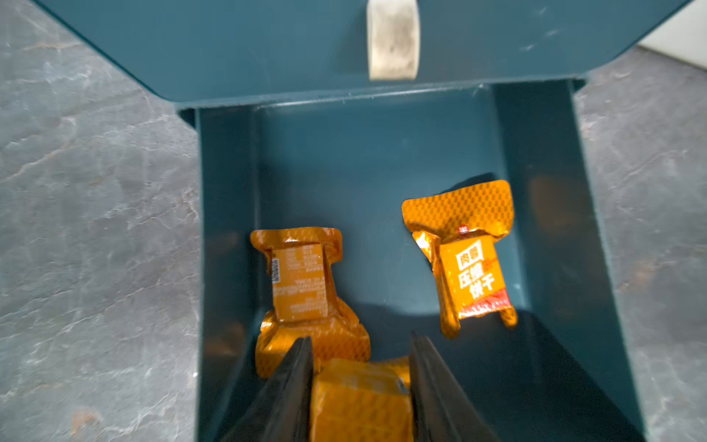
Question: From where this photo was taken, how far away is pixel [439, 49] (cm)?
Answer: 8.5 cm from the camera.

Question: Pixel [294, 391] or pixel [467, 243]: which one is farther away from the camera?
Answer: It's pixel [467, 243].

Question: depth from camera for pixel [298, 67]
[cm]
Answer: It's roughly 8.9 cm from the lens.

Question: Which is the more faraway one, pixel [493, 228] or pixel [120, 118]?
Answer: pixel [120, 118]

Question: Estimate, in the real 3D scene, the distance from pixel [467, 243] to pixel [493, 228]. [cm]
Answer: About 2.2 cm.

